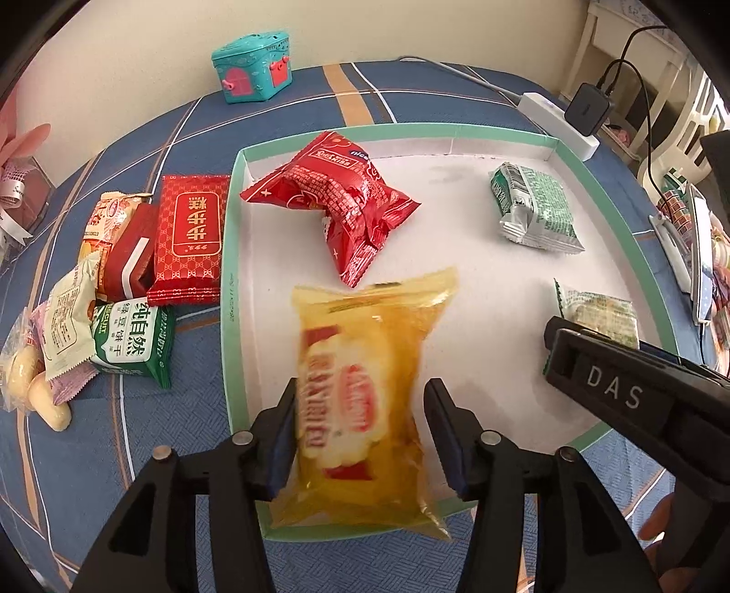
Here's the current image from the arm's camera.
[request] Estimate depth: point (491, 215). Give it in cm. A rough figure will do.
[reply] 18 cm
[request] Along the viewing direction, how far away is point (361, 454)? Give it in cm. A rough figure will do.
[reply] 8 cm
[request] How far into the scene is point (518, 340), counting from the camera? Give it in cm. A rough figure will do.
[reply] 14 cm
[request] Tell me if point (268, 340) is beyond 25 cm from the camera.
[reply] no
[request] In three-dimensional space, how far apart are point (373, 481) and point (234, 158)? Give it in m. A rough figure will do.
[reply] 0.25 m
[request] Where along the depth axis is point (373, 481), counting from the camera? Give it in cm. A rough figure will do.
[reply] 7 cm
